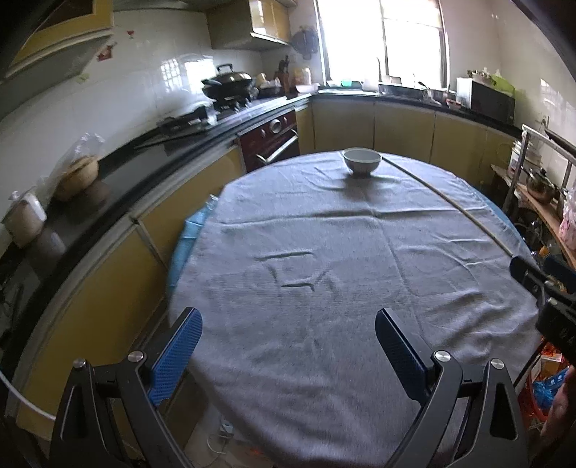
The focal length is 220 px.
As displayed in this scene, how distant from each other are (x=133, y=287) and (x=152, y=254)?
0.276 ft

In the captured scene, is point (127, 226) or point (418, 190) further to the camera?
point (418, 190)

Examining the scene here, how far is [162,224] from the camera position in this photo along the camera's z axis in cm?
44.4

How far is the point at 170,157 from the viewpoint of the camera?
0.457 meters

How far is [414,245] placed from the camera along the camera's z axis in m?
0.381

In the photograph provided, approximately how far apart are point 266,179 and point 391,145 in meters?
1.123

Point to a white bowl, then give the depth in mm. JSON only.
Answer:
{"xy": [361, 161], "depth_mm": 570}

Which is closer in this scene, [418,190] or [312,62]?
[418,190]

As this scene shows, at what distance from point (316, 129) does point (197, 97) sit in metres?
0.836

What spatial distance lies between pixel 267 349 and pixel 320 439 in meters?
0.141

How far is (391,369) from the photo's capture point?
22.2 centimetres

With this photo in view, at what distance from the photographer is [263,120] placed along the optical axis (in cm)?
79.6

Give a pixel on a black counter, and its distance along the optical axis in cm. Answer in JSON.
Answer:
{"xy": [142, 154], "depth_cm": 59.2}

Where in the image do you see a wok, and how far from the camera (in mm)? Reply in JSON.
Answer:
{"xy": [229, 84], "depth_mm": 905}

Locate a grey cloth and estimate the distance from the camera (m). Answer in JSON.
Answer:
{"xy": [324, 289], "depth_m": 0.335}

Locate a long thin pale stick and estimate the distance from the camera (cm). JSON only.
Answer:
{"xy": [455, 205], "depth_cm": 46.8}

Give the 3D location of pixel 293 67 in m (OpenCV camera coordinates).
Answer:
(0.048, -1.499, 1.598)

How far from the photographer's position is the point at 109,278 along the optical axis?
0.320 m

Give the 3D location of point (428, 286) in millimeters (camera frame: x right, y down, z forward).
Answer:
(231, 83, 308)

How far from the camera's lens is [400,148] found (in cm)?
131.7

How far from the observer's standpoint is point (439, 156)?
1227mm

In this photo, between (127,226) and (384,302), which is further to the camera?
(127,226)
